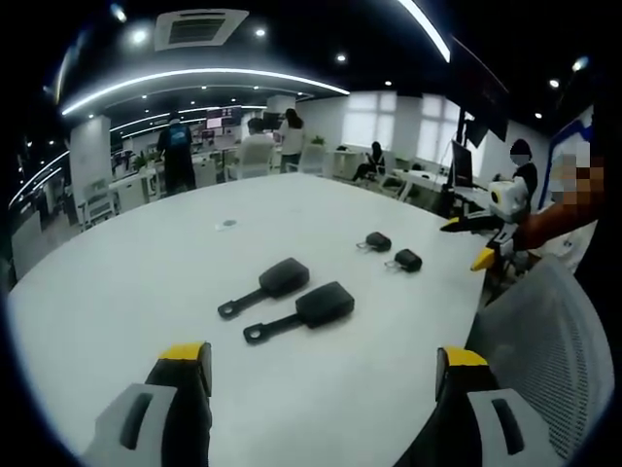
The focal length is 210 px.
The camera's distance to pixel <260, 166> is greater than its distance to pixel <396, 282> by 197.5 cm.
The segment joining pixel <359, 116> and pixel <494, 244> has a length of 540.9 cm.
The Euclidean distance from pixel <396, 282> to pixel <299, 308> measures 19.3 cm.
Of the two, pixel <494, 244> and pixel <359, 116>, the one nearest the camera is pixel <494, 244>.
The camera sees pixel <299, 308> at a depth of 27.2 cm.
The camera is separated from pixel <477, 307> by 29.9 cm.
